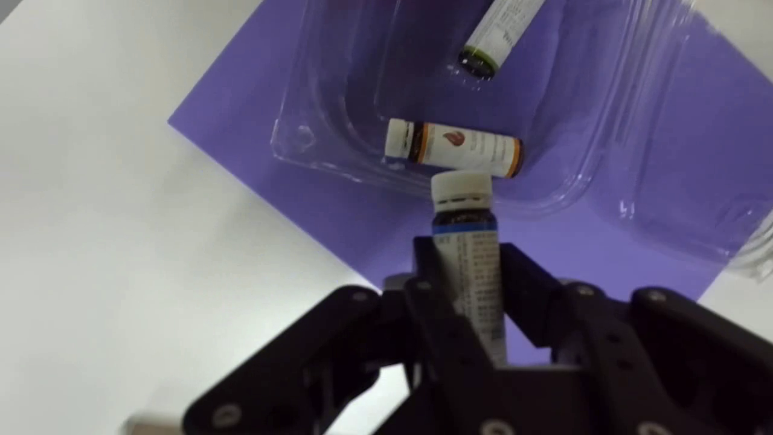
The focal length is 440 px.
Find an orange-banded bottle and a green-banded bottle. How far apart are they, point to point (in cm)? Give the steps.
Orange-banded bottle: pixel (468, 147), depth ≈ 24.8 cm
Green-banded bottle: pixel (502, 33), depth ≈ 24.9 cm
Difference in the image plane ≈ 6.7 cm
Depth difference = 24.9 − 24.8 = 0.1 cm
Distance = √(difference in the image plane² + depth difference²) = √(6.7² + 0.1²) = 6.7 cm
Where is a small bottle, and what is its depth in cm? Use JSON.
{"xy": [464, 194], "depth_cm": 16.2}
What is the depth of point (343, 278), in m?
0.279
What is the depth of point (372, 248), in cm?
27.8
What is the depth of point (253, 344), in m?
0.278
